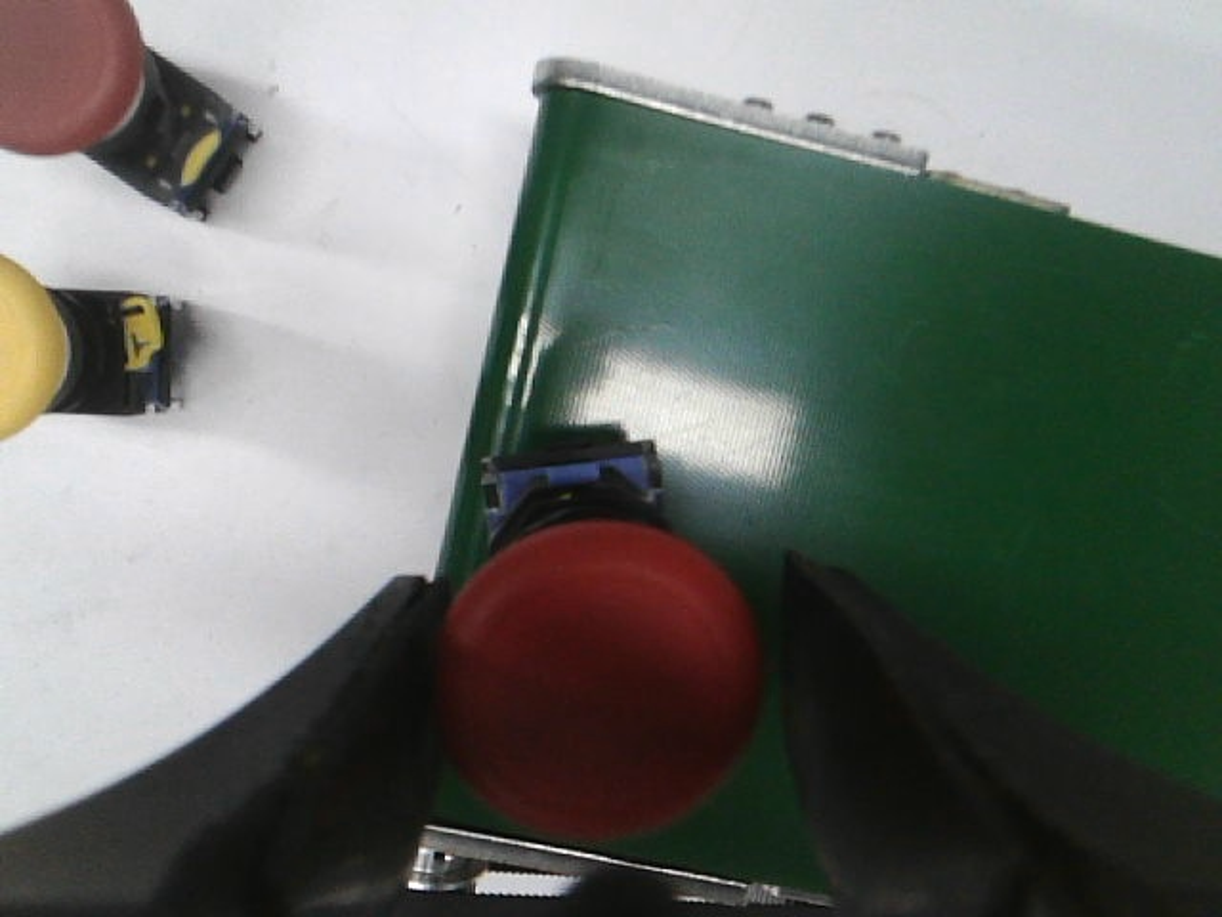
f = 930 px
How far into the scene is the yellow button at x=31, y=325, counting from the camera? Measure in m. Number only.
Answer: 0.180
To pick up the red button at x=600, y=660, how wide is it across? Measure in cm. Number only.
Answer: 3.6
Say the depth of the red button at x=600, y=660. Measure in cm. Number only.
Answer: 10.2
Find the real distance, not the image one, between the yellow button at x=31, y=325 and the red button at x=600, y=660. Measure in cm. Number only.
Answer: 14.1
